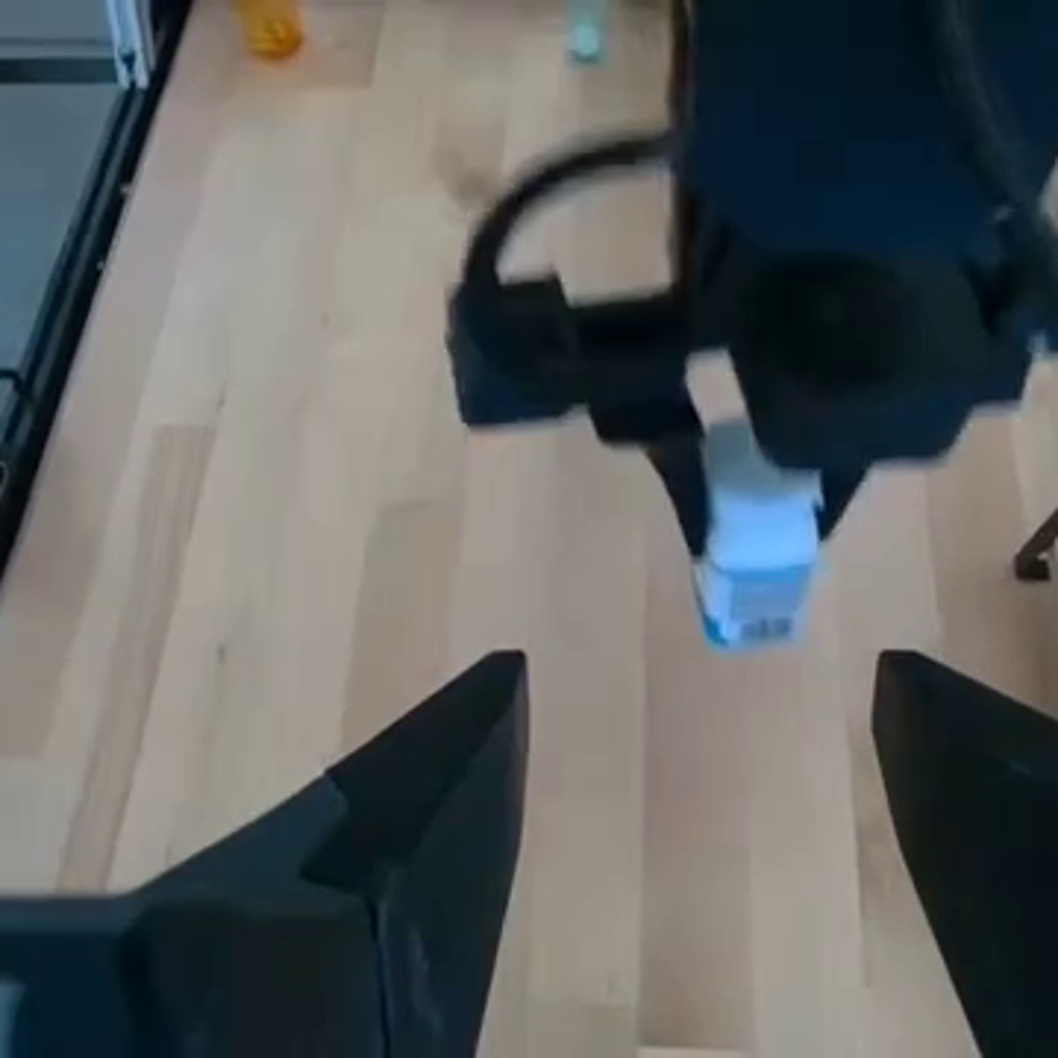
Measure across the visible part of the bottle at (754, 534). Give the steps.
Physical span ≈ 3.5 cm
Edges: (708, 532), (817, 537)
Apparent span = √((817 − 708)² + (537 − 532)²) = 109 px
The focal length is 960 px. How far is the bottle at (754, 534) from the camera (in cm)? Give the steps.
Depth = focal length × physical span ÷ apparent span = 960 × 3.5 ÷ 109 = 30.8 cm
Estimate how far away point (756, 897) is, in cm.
40.7
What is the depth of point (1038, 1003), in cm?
7.2
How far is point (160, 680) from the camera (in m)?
0.460
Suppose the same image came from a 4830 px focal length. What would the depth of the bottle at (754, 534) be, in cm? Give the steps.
Depth = focal length × physical span ÷ apparent span = 4830 × 3.5 ÷ 109 = 155.1 cm
